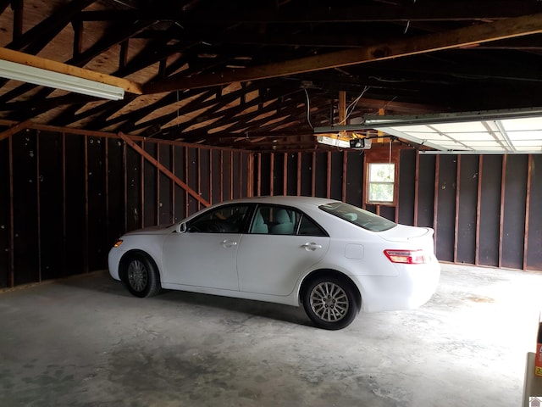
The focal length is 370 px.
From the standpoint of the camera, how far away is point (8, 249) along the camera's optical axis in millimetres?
5508

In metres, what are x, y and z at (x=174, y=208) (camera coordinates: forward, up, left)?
(8.39, -0.10, 2.15)

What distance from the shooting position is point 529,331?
4.10m

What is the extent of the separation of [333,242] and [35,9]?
12.0 feet

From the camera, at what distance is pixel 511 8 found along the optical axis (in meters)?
2.44

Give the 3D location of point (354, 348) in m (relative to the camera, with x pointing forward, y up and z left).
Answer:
(3.62, -1.39, -0.81)

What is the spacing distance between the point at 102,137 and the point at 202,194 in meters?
2.95

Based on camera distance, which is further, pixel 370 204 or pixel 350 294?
pixel 370 204

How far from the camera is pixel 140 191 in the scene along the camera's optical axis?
24.6 ft

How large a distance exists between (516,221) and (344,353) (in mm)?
6104

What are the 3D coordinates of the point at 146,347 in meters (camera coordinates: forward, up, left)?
(3.60, -1.38, 1.19)

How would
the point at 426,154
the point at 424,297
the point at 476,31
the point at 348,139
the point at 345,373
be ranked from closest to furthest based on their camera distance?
the point at 476,31 → the point at 345,373 → the point at 424,297 → the point at 348,139 → the point at 426,154

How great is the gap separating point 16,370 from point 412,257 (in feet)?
12.0

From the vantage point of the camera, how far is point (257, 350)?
11.6 feet

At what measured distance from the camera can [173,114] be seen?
21.8 ft

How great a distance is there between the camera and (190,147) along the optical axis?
8.68 meters

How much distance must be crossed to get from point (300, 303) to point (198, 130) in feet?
15.9

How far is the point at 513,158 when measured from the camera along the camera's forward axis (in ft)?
25.1

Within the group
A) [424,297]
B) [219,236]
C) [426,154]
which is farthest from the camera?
[426,154]

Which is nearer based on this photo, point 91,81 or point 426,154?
point 91,81

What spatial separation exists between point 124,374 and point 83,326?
1.34 metres

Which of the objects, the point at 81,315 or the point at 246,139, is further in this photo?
the point at 246,139

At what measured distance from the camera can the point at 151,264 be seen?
4.96 m
